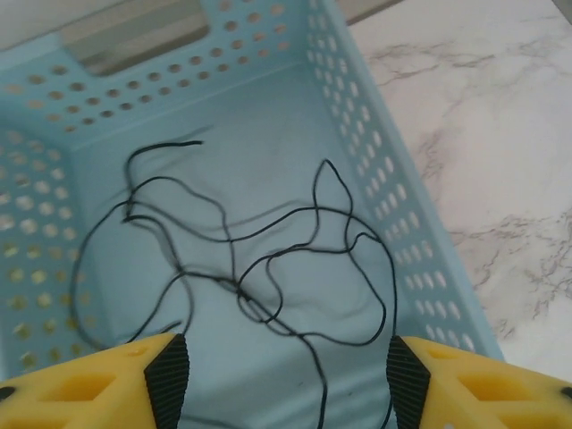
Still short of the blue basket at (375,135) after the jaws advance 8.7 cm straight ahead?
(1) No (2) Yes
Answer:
2
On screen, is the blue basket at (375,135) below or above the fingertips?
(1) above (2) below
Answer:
1
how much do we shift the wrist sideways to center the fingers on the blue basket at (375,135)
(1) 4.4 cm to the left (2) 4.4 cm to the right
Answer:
2
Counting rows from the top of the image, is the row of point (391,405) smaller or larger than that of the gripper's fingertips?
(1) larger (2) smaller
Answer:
1
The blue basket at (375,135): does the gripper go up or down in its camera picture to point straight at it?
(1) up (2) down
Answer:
1
